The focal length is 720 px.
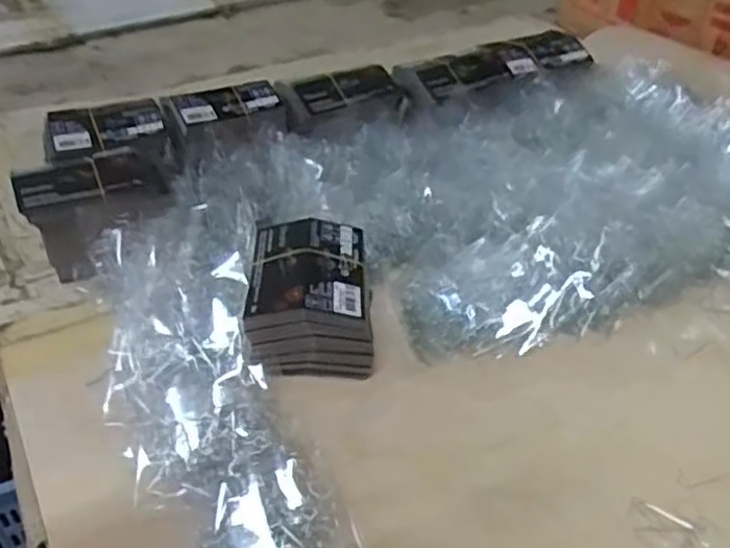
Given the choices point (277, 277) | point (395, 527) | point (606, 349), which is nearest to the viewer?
point (395, 527)

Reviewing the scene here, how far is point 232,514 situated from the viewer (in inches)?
15.26

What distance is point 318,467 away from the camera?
0.413 metres

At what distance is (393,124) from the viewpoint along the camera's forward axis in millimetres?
677

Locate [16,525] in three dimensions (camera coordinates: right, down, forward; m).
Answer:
(-0.488, 0.352, 0.968)

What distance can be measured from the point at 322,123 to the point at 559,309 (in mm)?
283

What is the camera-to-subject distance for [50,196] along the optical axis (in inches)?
20.94

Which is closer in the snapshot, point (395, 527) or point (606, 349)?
point (395, 527)

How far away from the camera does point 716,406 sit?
48.8cm

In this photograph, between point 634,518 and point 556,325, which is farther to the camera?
point 556,325

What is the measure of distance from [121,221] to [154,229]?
2.7 cm

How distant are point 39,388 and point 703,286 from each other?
0.500 metres

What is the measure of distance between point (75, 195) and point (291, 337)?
0.223 meters

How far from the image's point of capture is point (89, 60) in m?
0.956

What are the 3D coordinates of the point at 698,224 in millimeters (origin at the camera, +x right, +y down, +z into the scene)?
(239, -35, 542)

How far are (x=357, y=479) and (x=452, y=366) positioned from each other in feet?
0.376

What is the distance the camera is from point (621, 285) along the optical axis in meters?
0.526

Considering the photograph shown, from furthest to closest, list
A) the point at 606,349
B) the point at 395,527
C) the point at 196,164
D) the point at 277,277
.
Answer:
the point at 196,164
the point at 606,349
the point at 277,277
the point at 395,527

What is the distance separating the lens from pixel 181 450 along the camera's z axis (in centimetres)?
42.2

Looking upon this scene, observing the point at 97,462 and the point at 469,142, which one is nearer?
the point at 97,462

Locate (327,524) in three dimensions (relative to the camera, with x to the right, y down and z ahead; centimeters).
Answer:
(-2.0, 13.7, 39.0)

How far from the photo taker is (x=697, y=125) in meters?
0.686

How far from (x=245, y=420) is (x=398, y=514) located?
0.344 ft
